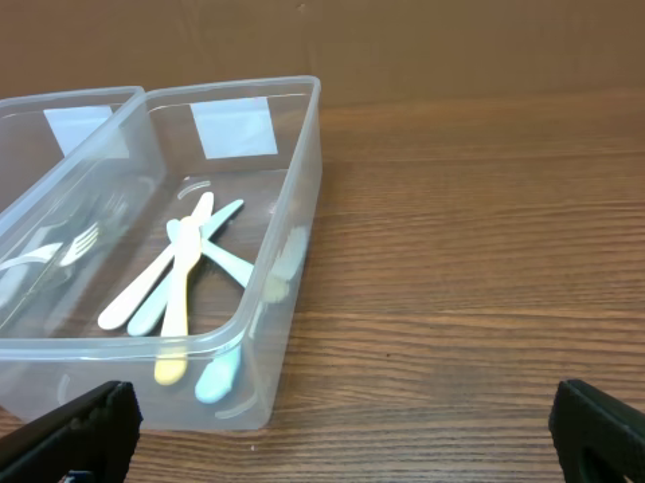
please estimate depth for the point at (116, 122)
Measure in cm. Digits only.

39.3

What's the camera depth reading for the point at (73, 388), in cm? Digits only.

22.2

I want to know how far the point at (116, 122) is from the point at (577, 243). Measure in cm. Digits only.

40.2

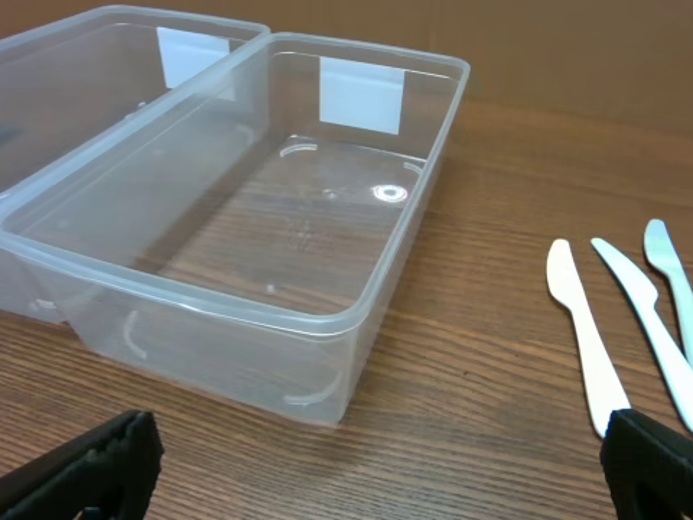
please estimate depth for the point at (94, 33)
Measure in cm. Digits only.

46.3

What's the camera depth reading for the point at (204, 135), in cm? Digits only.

37.3

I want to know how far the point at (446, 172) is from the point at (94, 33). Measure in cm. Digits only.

36.6

